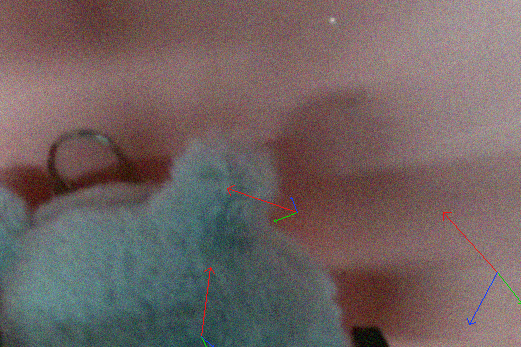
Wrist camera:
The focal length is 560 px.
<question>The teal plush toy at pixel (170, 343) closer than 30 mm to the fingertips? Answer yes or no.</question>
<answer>No.</answer>
